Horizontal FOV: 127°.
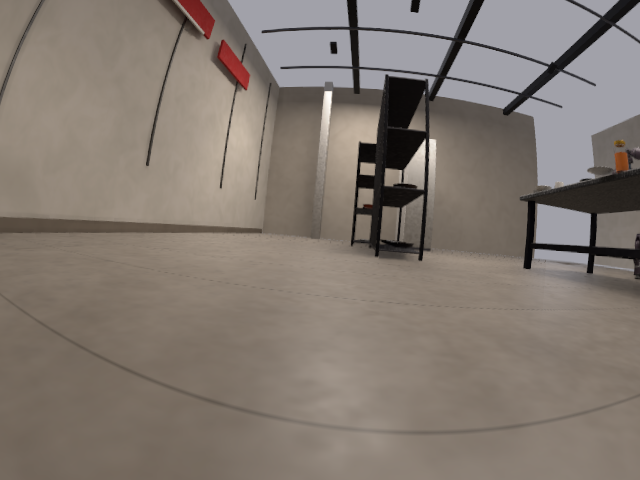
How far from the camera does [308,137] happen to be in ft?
23.941

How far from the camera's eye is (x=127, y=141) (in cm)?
253.5

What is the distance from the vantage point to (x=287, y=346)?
45.0 cm

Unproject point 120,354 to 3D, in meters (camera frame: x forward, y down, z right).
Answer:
(0.313, 0.160, -0.278)

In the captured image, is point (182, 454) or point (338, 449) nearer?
point (182, 454)

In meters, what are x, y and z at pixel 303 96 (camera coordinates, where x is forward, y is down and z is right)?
(7.293, -3.971, -0.457)

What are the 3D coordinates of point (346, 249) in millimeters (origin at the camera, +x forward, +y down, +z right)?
(3421, 113, 316)

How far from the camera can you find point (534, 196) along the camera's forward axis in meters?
2.296

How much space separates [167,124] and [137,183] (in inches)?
36.47

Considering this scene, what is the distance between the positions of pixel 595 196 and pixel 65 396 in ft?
10.217

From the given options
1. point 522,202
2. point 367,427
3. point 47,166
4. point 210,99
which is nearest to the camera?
point 367,427

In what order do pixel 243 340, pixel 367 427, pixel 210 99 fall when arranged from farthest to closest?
pixel 210 99
pixel 243 340
pixel 367 427

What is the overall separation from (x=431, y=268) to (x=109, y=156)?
10.344ft

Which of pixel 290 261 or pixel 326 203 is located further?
pixel 326 203

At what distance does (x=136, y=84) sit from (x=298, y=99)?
552.1 centimetres

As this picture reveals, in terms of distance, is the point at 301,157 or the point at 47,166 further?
the point at 301,157

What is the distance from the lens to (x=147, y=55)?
2456 millimetres

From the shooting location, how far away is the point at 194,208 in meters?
4.152

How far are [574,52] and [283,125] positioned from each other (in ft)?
23.605

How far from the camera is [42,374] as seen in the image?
0.199 metres

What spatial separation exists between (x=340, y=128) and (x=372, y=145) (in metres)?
3.208

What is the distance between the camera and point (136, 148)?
106.37 inches

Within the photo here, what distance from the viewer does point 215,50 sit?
3851mm
